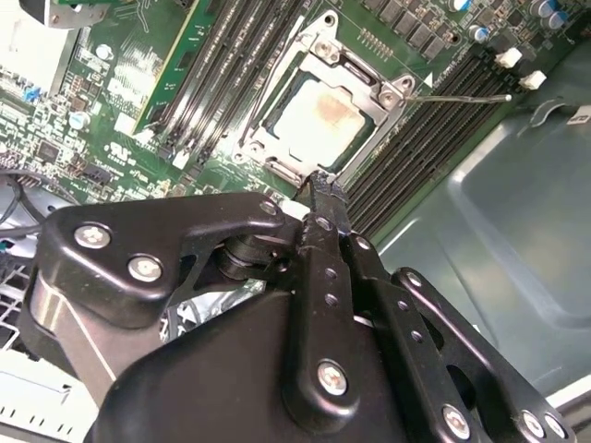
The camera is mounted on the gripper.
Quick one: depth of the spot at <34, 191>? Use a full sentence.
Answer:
The camera sees the spot at <34, 191> at a depth of 258 mm.
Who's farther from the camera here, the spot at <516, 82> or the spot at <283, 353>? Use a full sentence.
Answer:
Between the spot at <283, 353> and the spot at <516, 82>, the one that lies farther from the camera is the spot at <516, 82>.
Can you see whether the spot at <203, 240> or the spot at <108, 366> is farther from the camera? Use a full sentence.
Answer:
Checking the spot at <203, 240> against the spot at <108, 366>, the farther from the camera turns out to be the spot at <203, 240>.
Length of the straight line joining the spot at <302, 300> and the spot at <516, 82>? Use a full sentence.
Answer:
The distance from the spot at <302, 300> to the spot at <516, 82> is 194 mm.
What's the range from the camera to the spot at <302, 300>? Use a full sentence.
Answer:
From where the picture was taken, the spot at <302, 300> is about 79 mm away.
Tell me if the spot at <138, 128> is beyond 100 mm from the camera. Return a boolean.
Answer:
true
